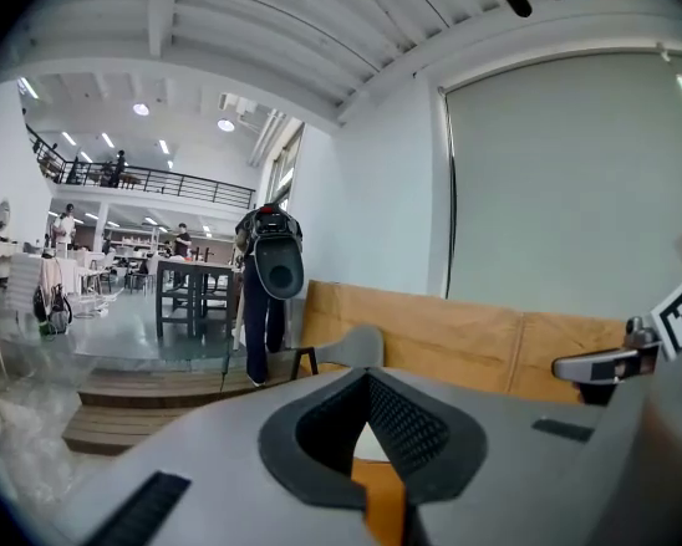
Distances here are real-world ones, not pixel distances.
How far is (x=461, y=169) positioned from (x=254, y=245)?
1433 millimetres

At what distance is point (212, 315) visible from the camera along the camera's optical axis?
1.975m

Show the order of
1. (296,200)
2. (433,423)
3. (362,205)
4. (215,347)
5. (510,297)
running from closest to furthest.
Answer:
(433,423)
(510,297)
(362,205)
(215,347)
(296,200)

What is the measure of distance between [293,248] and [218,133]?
7.530m

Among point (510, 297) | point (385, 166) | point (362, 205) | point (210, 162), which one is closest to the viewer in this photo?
point (510, 297)

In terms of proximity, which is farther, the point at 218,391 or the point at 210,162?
the point at 210,162

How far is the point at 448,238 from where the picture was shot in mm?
995

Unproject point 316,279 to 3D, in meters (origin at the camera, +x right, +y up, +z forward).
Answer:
(-0.232, -0.059, 1.788)

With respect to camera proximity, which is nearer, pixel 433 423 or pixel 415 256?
pixel 433 423

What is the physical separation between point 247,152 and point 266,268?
7.222 meters

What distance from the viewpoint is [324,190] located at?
185.6 cm

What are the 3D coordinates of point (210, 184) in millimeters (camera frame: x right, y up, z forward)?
(-4599, 3047, 5633)

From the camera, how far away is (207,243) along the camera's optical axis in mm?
7265

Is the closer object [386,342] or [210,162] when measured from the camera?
[386,342]

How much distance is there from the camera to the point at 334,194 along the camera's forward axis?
5.553 ft

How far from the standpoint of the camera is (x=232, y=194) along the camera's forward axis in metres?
6.108

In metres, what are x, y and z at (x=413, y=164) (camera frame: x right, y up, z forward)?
(0.427, 0.661, 0.986)

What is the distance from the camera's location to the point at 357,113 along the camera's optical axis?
5.041 ft

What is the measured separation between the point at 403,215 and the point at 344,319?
0.803 m

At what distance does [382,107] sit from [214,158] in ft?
22.703

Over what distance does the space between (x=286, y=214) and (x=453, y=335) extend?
1392 millimetres

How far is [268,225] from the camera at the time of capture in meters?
1.352

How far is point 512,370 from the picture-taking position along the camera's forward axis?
492 mm
